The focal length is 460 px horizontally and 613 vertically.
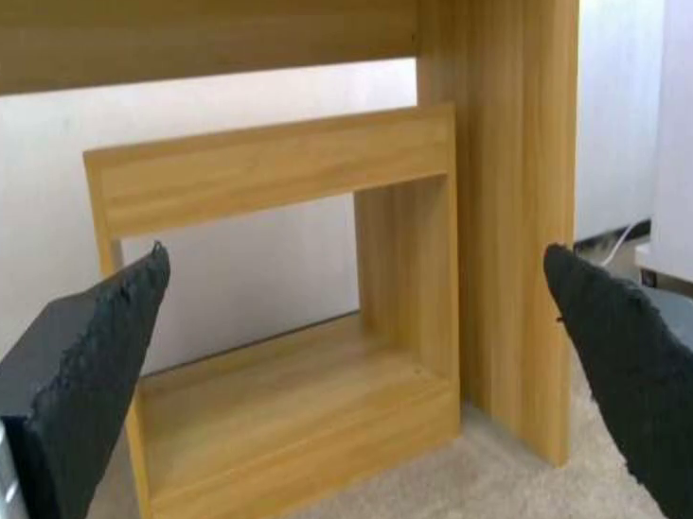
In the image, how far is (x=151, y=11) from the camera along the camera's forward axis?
0.744m

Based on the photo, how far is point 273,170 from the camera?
638 millimetres

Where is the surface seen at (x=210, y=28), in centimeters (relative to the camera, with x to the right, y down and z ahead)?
(-23.7, -30.2, 78.9)

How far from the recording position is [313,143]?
65.0 cm

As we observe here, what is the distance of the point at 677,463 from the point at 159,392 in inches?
37.73

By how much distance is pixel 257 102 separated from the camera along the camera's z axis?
1.158 meters

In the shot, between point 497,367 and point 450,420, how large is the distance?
13.1cm

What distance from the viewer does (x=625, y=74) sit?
1743 millimetres

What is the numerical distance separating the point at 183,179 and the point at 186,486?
383mm

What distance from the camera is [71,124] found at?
0.989m

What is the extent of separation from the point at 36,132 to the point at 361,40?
716 millimetres

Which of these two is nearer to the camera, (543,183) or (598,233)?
(543,183)

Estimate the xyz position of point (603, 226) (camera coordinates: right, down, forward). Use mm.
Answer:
(994, -96, 1829)

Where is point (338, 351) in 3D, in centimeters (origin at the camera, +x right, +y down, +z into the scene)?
(-1.9, 15.2, 101.5)

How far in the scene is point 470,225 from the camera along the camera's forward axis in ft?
2.935

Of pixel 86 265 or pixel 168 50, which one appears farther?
pixel 86 265

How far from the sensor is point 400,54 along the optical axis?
960mm

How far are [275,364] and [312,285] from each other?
0.343 m

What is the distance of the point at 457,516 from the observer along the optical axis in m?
0.830

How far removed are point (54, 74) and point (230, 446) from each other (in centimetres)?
53.9

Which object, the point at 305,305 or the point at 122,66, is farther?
the point at 305,305

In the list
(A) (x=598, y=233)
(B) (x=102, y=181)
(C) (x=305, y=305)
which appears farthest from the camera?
(A) (x=598, y=233)

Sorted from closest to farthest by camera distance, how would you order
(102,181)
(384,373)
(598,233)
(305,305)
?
(102,181), (384,373), (305,305), (598,233)
